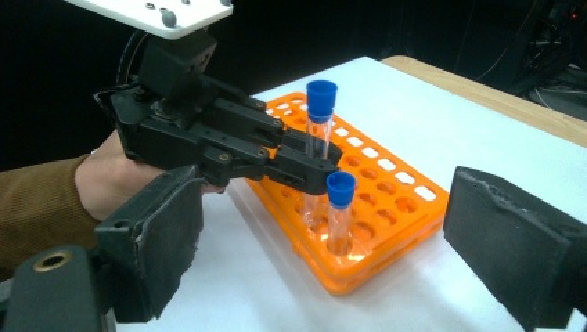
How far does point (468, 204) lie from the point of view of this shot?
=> Around 8.2cm.
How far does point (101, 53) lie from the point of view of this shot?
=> Around 84.7cm.
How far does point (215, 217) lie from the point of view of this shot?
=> Around 31.0cm.
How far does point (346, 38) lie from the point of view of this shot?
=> Around 140.0cm.
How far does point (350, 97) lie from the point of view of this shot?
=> Around 47.5cm.
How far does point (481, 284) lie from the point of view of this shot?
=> Around 23.5cm.
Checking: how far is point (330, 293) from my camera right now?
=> Around 23.9cm.
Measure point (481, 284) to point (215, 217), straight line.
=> Around 24.4cm.
